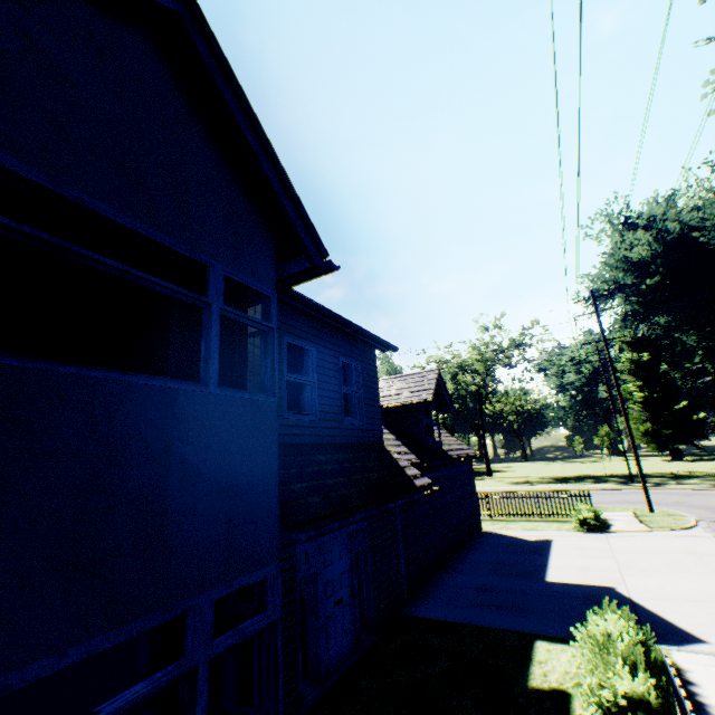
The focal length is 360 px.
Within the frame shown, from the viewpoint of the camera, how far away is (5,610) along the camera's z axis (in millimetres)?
2232

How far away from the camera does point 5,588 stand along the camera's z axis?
2.25 meters

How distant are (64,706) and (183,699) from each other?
16.3 ft

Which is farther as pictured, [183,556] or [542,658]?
[542,658]

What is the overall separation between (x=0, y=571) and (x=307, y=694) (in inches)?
219

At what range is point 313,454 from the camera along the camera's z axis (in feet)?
22.0

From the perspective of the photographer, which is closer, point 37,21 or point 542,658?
point 37,21

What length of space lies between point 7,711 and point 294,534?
664cm

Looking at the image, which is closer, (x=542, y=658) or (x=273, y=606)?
(x=273, y=606)

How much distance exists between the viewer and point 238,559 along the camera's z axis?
3770mm

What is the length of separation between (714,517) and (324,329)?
65.1ft

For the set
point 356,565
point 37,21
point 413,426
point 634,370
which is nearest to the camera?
point 37,21

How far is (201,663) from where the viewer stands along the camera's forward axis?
10.5 ft

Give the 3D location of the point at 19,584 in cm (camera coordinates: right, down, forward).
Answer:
(-218, 147, 231)

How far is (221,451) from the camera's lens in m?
3.85

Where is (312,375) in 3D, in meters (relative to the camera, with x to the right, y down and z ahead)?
(-0.95, 0.39, 7.54)

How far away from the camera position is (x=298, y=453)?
6.41 m

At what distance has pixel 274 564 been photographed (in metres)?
4.16

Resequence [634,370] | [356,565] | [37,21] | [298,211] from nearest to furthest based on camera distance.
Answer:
1. [37,21]
2. [298,211]
3. [356,565]
4. [634,370]

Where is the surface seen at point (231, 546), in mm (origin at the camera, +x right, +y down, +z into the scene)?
(-1311, 1975, 3729)

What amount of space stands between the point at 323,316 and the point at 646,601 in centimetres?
992

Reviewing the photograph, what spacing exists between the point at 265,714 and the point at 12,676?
2.70 metres

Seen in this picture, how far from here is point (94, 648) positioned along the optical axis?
101 inches
